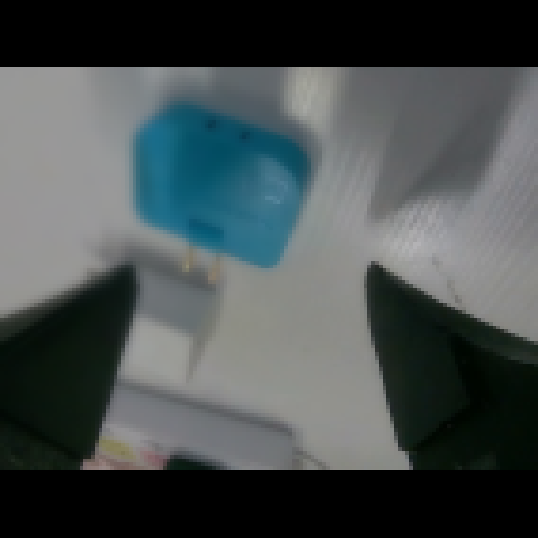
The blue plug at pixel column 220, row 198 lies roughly 3.1 centimetres from the fingertips.
